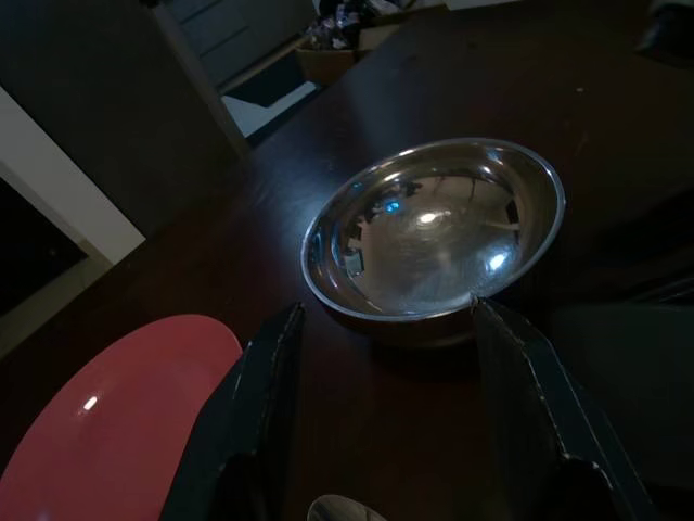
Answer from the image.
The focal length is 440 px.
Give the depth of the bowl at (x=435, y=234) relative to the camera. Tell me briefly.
That's 31.4 cm.
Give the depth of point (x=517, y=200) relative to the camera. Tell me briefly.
That's 29.6 cm.
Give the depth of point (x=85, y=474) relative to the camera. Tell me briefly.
That's 31.8 cm.
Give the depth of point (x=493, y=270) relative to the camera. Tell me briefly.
That's 27.9 cm.
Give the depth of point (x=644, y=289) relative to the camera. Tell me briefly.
That's 25.3 cm.
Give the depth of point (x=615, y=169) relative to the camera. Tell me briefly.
That's 32.9 cm.
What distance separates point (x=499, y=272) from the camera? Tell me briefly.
Maybe 27.5 cm.
